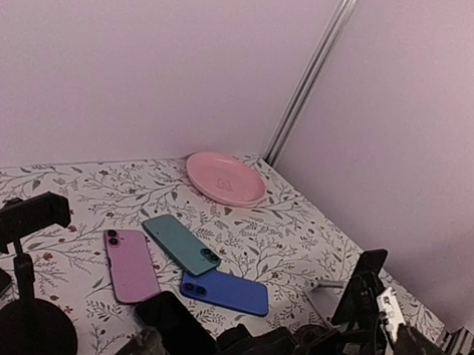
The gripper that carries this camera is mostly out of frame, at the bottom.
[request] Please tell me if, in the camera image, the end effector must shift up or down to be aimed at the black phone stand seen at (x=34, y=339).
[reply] Down.
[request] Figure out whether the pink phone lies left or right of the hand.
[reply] Left.
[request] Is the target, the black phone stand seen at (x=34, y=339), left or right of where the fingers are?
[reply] Left.
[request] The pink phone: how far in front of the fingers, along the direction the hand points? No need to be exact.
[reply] Approx. 0.28 m.
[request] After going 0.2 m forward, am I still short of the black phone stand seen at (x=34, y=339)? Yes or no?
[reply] No.
